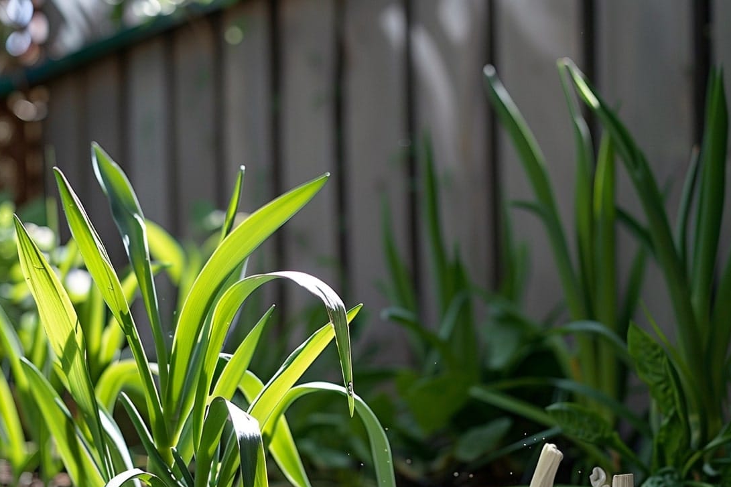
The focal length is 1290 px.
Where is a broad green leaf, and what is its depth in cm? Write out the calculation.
Location: (654, 224)
Endpoints: (567, 59), (709, 393)
Apparent size = √((709 − 567)² + (393 − 59)²) = 363 px
True size ≈ 30.0 cm
Distance from the camera = focal length × true size ÷ apparent size = 1290 × 30.0 ÷ 363 = 106.6 cm
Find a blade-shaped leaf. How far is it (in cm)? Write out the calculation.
Location: (222, 272)
Endpoints: (166, 406), (325, 175)
Apparent size = √((325 − 166)² + (406 − 175)²) = 280 px
True size ≈ 19.1 cm
Distance from the camera = focal length × true size ÷ apparent size = 1290 × 19.1 ÷ 280 = 88.0 cm
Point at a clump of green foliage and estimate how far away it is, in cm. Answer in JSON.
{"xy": [183, 393], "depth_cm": 89.9}
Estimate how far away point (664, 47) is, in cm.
137.9
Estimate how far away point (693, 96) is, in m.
1.359
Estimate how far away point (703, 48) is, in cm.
136.6
